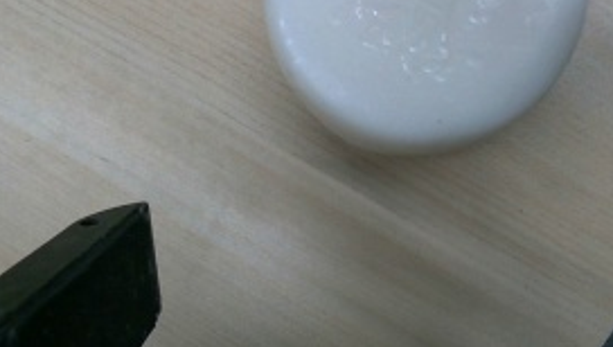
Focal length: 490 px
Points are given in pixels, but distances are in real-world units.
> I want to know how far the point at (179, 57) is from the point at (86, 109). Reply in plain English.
The straight-line distance between the point at (179, 57) and the point at (86, 109) is 3.0 centimetres.
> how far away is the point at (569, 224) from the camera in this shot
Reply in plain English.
The distance from the camera to the point at (569, 224) is 12.5 centimetres.
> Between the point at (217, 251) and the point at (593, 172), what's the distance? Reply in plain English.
The distance of the point at (217, 251) from the point at (593, 172) is about 10.5 centimetres.
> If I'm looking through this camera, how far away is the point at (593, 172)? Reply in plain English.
The distance between the lens and the point at (593, 172) is 12.3 centimetres.
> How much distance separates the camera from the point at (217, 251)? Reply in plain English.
The estimated depth of the point at (217, 251) from the camera is 14.1 centimetres.
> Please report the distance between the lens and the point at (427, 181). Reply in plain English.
The point at (427, 181) has a depth from the camera of 13.0 centimetres.
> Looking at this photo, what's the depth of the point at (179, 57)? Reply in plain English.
The distance from the camera to the point at (179, 57) comes out to 13.6 centimetres.
